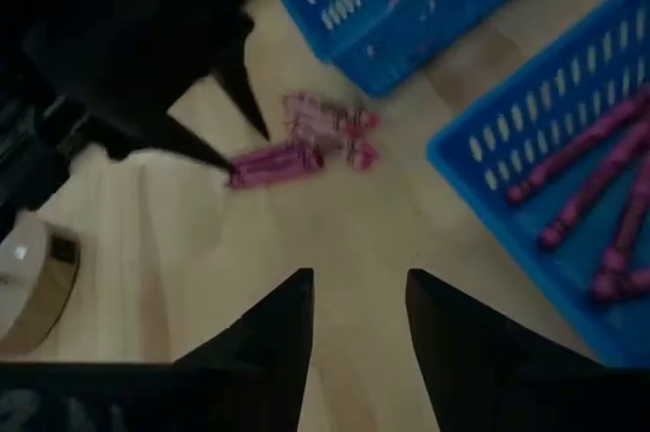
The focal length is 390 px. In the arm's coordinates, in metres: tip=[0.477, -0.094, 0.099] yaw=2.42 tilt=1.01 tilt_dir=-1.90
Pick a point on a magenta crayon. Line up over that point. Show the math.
Magenta crayon: at (611, 167)
Spot straight below the gripper: (461, 354)
Gap right in the image ~ 0.081 m
Gap up in the image ~ 0.067 m
Image right, in the arm's axes = (cos(yaw), sin(yaw)) = (cos(2.42), sin(2.42)) = (-0.751, 0.661)
Image up, in the arm's axes = (-sin(yaw), cos(yaw)) = (-0.661, -0.751)
Move = gap right * image right + gap up * image up = 0.081 * (-0.751, 0.661) + 0.067 * (-0.661, -0.751) = (-0.105, 0.003) m
Goal = tip + move = (0.477, -0.094) + (-0.105, 0.003) = (0.372, -0.091) m
Distance to move = sqrt((-0.105)**2 + 0.003**2) = 0.105 m
Lined up to begin with (within 0.02 m)? 0.105 >= 0.02, so no
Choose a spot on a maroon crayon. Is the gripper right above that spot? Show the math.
Maroon crayon: at (609, 279)
Spot straight below the gripper: (461, 354)
Gap right in the image ~ 0.064 m
Gap up in the image ~ 0.019 m
Image right, in the arm's axes = (cos(yaw), sin(yaw)) = (cos(2.42), sin(2.42)) = (-0.751, 0.661)
Image up, in the arm's axes = (-sin(yaw), cos(yaw)) = (-0.661, -0.751)
Move = gap right * image right + gap up * image up = 0.064 * (-0.751, 0.661) + 0.019 * (-0.661, -0.751) = (-0.061, 0.028) m
Goal = tip + move = (0.477, -0.094) + (-0.061, 0.028) = (0.416, -0.066) m
Distance to move = sqrt((-0.061)**2 + 0.028**2) = 0.067 m
Lined up (within 0.02 m)? 0.067 >= 0.02, so no
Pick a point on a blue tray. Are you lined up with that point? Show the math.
Blue tray: at (638, 40)
Spot straight below the gripper: (461, 354)
Gap right in the image ~ 0.102 m
Gap up in the image ~ 0.105 m
Image right, in the arm's axes = (cos(yaw), sin(yaw)) = (cos(2.42), sin(2.42)) = (-0.751, 0.661)
Image up, in the arm's axes = (-sin(yaw), cos(yaw)) = (-0.661, -0.751)
Move = gap right * image right + gap up * image up = 0.102 * (-0.751, 0.661) + 0.105 * (-0.661, -0.751) = (-0.146, -0.011) m
Goal = tip + move = (0.477, -0.094) + (-0.146, -0.011) = (0.331, -0.105) m
Distance to move = sqrt((-0.146)**2 + (-0.011)**2) = 0.146 m
Lined up (within 0.02 m)? 0.146 >= 0.02, so no
